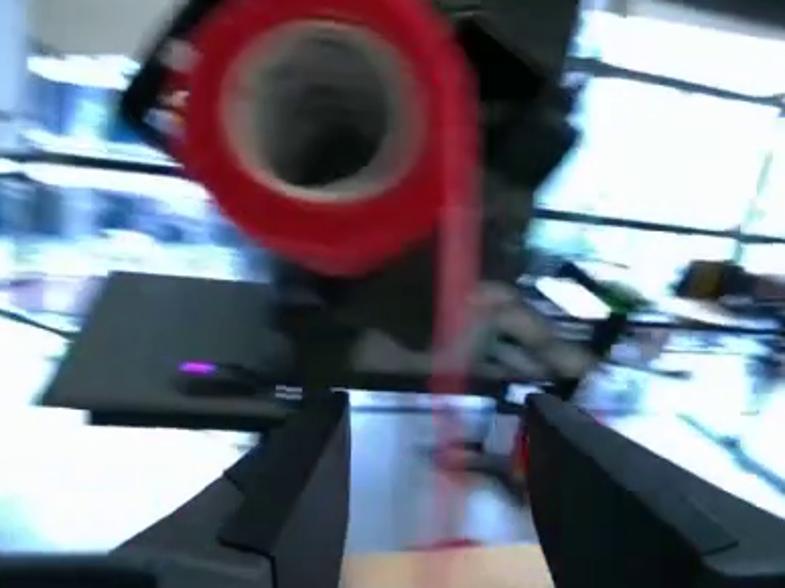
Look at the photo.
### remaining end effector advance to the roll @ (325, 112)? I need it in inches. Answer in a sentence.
In the gripper's forward direction, the gap from the tips to the roll @ (325, 112) measures 1.7 inches.

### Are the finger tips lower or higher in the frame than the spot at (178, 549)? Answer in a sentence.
In the frame, the finger tips appear higher than the spot at (178, 549).

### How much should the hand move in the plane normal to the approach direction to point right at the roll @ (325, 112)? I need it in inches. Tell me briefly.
Move 0.8 inches to the left and 1.8 inches up.

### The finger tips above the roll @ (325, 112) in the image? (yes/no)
No.

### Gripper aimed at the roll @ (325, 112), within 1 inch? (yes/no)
No

